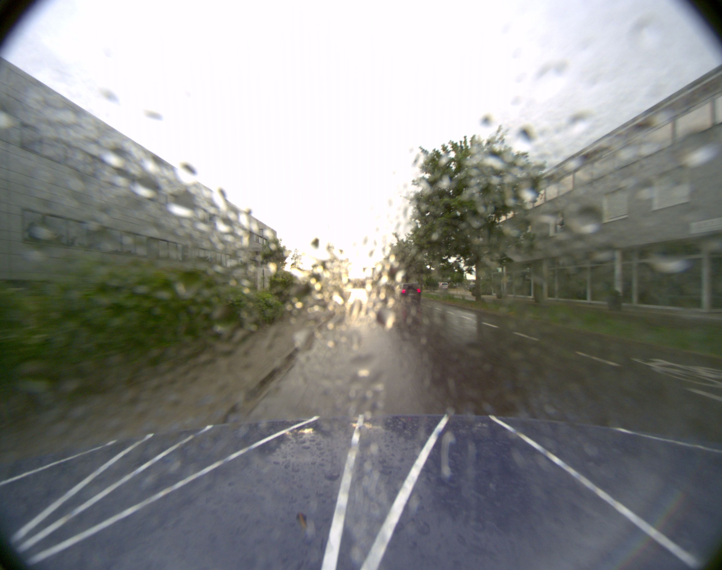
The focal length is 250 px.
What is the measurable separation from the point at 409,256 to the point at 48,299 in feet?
102

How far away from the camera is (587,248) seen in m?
14.3

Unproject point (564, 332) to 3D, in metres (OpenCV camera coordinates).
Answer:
(6.05, 1.35, 7.61)

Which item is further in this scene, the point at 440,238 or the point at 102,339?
the point at 440,238

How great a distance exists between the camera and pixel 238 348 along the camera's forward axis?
6.51m

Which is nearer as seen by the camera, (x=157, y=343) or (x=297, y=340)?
(x=157, y=343)

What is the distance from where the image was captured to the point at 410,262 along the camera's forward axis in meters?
30.8

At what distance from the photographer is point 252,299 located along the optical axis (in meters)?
8.18

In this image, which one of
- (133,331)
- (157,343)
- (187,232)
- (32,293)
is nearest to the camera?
(32,293)

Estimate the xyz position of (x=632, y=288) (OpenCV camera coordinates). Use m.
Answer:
(13.43, 0.03, 12.60)

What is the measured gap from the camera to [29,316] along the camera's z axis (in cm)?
311

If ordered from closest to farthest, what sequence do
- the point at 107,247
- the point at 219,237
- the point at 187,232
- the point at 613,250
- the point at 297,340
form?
the point at 297,340 < the point at 613,250 < the point at 107,247 < the point at 187,232 < the point at 219,237

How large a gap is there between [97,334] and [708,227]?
1739cm

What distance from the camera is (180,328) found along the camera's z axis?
15.3ft

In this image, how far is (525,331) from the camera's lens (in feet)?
28.7

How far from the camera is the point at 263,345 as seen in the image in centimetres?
684

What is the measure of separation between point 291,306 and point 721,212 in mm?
16785

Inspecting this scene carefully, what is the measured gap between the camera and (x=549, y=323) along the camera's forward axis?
9240 millimetres

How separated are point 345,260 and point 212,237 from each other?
1416 inches

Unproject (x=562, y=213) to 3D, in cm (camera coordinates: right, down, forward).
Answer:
(1287, -474, 1627)

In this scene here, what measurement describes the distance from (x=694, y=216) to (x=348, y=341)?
45.4 feet

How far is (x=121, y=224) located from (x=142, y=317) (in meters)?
17.7

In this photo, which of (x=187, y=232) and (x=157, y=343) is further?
(x=187, y=232)
